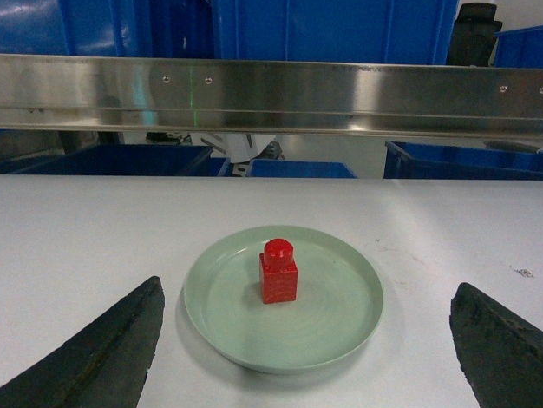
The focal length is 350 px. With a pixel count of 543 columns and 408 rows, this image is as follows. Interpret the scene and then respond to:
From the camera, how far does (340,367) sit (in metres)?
0.267

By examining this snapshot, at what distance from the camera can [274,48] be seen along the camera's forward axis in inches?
18.16

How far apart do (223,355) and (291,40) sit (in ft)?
1.267

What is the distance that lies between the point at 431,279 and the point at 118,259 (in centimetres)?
33.6

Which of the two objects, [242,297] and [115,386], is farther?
[242,297]

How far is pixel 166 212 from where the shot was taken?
46.9cm

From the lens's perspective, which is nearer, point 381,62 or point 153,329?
point 153,329

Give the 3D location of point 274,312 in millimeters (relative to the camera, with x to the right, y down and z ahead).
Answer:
(3, 98, 312)

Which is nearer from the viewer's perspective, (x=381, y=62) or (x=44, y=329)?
(x=44, y=329)

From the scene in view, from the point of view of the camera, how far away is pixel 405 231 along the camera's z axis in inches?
17.34

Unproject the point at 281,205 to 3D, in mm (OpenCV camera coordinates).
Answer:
(14, 2, 491)

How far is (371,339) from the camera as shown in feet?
0.951

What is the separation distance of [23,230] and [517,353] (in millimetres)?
497

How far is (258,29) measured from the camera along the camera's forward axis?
0.452m

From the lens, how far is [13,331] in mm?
296

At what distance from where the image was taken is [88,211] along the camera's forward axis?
46.5 cm

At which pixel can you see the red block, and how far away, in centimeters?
(278,272), 30.3 centimeters

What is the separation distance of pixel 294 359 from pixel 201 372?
0.072m
